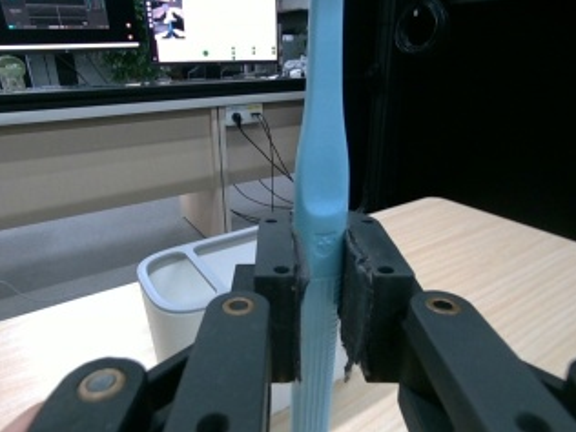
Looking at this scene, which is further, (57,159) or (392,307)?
(57,159)

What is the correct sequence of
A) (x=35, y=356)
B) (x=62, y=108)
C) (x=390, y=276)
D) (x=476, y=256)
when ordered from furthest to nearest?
(x=62, y=108) → (x=476, y=256) → (x=35, y=356) → (x=390, y=276)

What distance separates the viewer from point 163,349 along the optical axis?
0.224m

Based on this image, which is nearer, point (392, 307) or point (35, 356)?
point (392, 307)

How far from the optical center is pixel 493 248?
19.65 inches

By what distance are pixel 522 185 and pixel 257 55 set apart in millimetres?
1275

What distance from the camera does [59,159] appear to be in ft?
4.369

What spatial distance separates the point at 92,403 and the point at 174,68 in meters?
1.831

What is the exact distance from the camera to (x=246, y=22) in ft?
5.737

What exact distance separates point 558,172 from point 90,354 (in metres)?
1.090

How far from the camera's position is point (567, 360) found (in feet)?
1.059

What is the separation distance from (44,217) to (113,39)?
767 millimetres

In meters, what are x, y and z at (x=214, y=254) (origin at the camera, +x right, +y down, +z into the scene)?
(-0.053, 0.027, 0.281)

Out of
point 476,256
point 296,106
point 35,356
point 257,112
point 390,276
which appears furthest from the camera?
point 296,106

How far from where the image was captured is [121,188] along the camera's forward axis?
4.862 ft

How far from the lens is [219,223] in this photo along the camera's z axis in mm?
1773

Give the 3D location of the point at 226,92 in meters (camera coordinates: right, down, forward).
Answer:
(-0.168, -0.340, 1.079)

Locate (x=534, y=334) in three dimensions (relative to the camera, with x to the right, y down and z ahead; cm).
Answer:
(21.9, 10.5, 35.2)

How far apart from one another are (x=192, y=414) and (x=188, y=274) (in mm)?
221

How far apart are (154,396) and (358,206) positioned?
1560mm

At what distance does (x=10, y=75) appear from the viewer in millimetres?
1439

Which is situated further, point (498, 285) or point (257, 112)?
point (257, 112)

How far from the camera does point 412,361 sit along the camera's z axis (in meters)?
0.072
